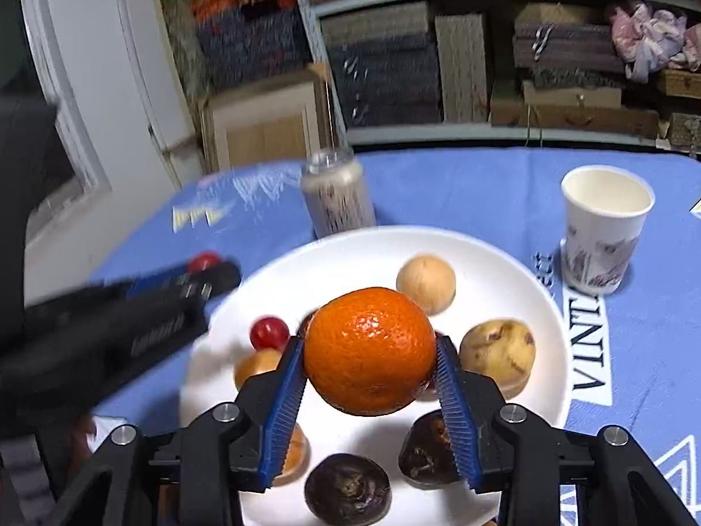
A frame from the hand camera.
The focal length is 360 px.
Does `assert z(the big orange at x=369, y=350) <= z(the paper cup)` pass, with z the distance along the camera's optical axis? yes
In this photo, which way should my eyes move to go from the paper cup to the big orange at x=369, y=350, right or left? left
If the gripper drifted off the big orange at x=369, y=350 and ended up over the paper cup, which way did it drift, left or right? right
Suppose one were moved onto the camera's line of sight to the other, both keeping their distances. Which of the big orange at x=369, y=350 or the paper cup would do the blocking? the big orange
